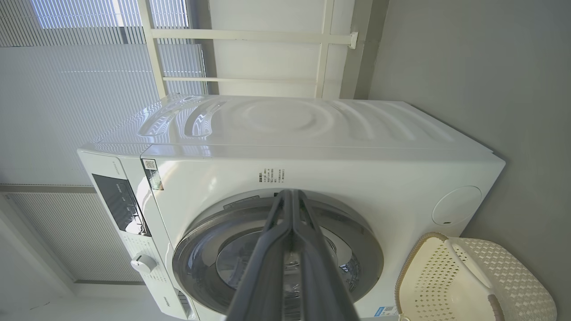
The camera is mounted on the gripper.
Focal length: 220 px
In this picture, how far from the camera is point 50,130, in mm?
The depth of point 50,130 is 1163 mm.
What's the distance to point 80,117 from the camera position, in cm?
The distance between the lens and point 80,117 is 113.8 cm.
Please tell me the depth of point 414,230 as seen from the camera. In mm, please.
From the lens, point 414,230 is about 470 mm away.
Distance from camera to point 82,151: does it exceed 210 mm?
yes
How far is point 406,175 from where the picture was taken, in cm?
From where the picture was taken, point 406,175 is about 39.4 cm away.
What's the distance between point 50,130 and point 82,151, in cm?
Taking depth into account, point 50,130 and point 82,151 are 123.6 cm apart.
